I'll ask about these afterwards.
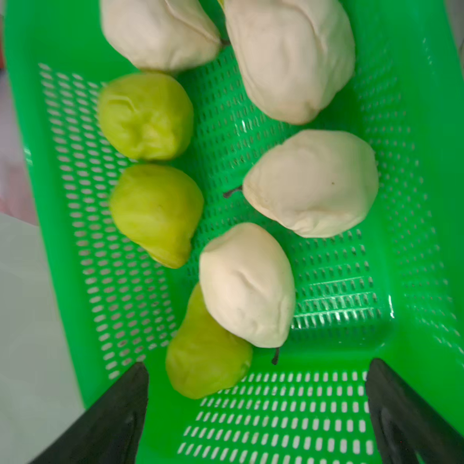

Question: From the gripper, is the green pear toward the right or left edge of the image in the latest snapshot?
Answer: left

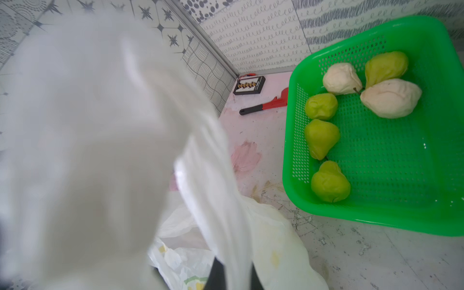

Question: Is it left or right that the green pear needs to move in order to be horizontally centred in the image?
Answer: left

